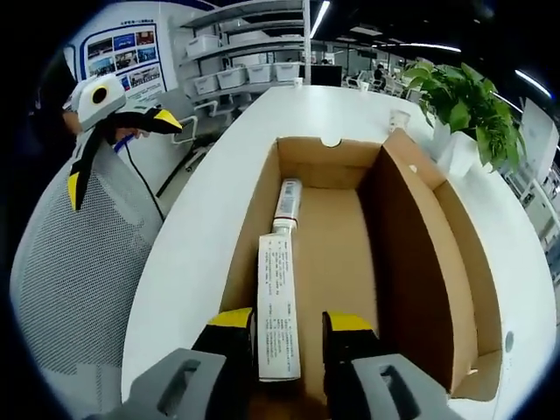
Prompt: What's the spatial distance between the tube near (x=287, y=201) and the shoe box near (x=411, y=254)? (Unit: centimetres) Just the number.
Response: 15.9

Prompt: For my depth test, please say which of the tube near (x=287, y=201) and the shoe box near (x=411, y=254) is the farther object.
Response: tube

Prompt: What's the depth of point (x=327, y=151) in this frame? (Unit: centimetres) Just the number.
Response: 24.2

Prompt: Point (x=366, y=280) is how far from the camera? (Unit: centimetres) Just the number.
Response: 19.3

